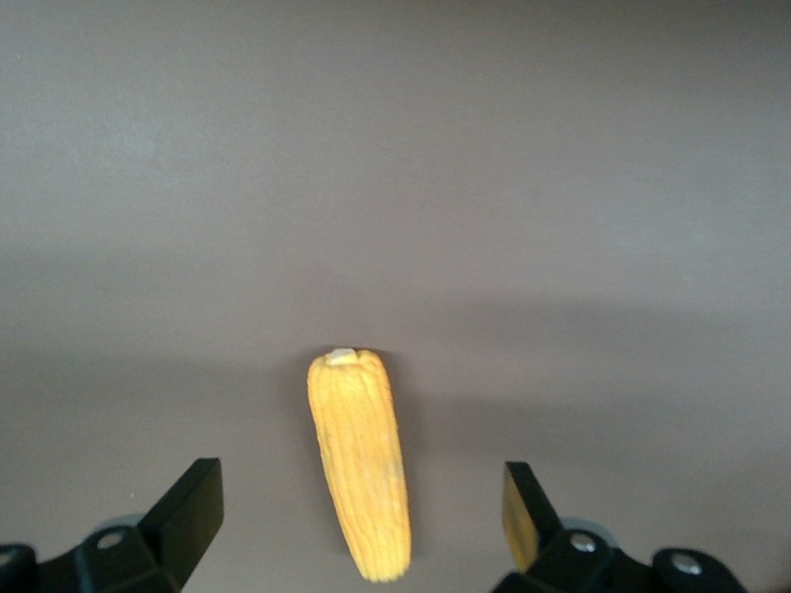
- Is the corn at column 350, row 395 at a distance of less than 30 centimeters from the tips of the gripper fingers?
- Yes
